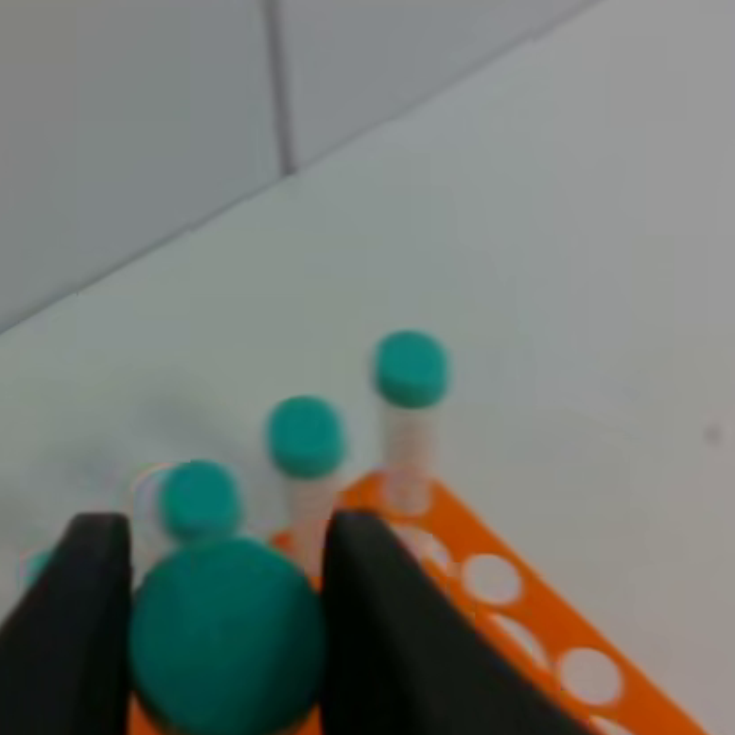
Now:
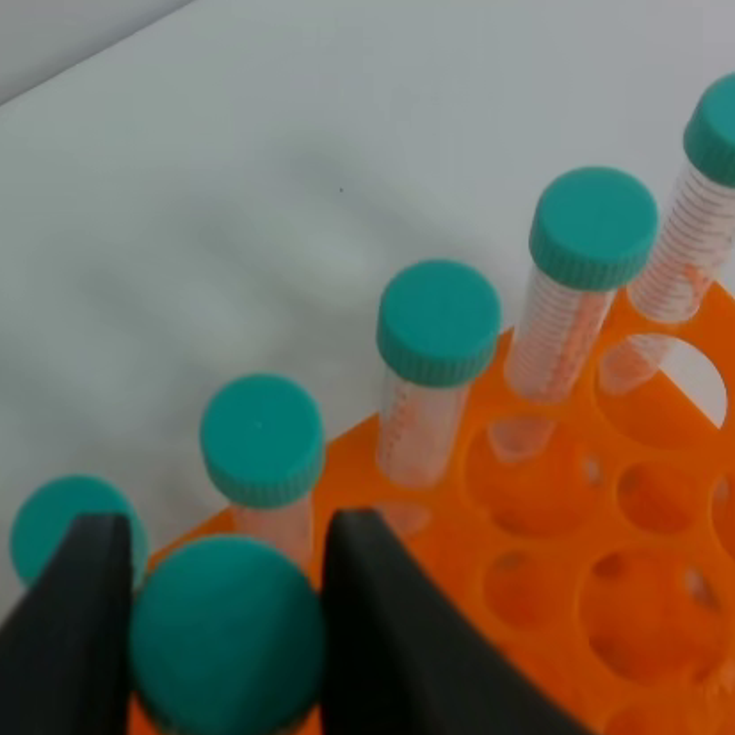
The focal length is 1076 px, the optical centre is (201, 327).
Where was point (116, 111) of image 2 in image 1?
[17, 386]
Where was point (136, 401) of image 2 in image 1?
hidden
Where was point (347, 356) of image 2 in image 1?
hidden
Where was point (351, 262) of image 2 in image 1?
hidden
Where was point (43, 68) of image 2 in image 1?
out of view
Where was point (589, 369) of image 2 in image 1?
hidden
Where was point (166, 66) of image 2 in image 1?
[59, 350]
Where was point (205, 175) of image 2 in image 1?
[87, 434]
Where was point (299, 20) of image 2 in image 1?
[165, 311]
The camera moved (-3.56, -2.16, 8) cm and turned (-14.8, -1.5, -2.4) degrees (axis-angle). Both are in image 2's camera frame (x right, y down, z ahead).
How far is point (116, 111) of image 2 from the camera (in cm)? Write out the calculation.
In image 1: (17, 386)
Lens distortion: small
With the camera's turn undone = (17, 386) rotated by (14.8, 1.5, 2.4) degrees = (46, 98)
Shift in x = 46 - 116 = -70 px
Pixels from centre = 46 - 201 = -155 px
Depth = (focal length · move right - pixels from centre · move ahead) / shift = (1076 · (-3.56) - (-155) · 8) / (-70) = (-3830.56 - (-1240)) / (-70) = -2590.56 / (-70) = 37.0 cm
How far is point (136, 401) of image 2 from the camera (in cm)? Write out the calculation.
In image 1: hidden, so can't triangulate
Depth by eye ≈ 31.1 cm
